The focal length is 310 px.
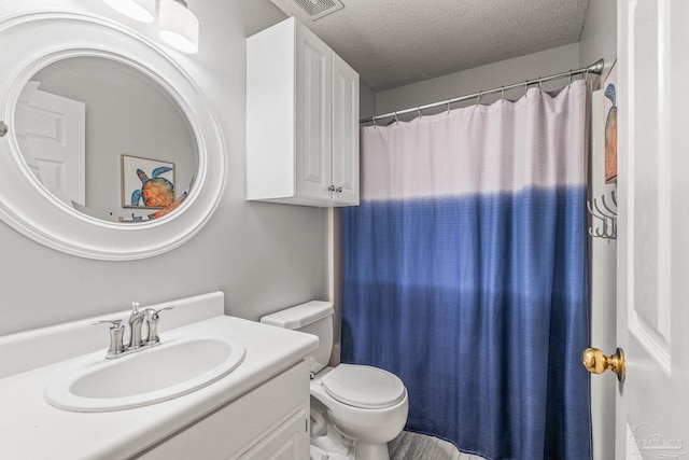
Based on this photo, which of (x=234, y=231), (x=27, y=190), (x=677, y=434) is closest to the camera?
(x=677, y=434)

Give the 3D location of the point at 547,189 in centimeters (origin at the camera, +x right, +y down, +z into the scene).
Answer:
(98, -20, 150)

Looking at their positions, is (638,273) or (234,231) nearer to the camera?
(638,273)

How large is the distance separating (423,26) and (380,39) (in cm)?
27

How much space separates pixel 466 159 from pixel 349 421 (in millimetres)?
1436

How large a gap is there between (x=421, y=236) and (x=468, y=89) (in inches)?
50.2

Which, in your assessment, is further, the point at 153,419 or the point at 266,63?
the point at 266,63

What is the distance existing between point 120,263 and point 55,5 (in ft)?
2.57

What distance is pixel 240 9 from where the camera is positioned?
58.2 inches

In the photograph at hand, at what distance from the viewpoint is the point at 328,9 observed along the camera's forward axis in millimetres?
1676

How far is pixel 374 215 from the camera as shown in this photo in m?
2.00

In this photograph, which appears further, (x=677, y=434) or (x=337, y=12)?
(x=337, y=12)

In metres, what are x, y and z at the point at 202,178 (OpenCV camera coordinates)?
(-0.58, -0.21, 1.28)

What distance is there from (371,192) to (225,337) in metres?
1.27

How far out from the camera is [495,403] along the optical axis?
1.60m

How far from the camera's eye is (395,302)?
6.42 feet

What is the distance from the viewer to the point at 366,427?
1359 mm

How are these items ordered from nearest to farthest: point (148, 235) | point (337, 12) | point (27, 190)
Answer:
point (27, 190), point (148, 235), point (337, 12)

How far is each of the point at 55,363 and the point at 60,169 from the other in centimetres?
56

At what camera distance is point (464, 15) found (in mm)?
1733

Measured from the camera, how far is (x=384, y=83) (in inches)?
100

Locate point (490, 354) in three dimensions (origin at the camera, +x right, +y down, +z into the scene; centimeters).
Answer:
(76, 65, 162)

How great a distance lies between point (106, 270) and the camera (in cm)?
101
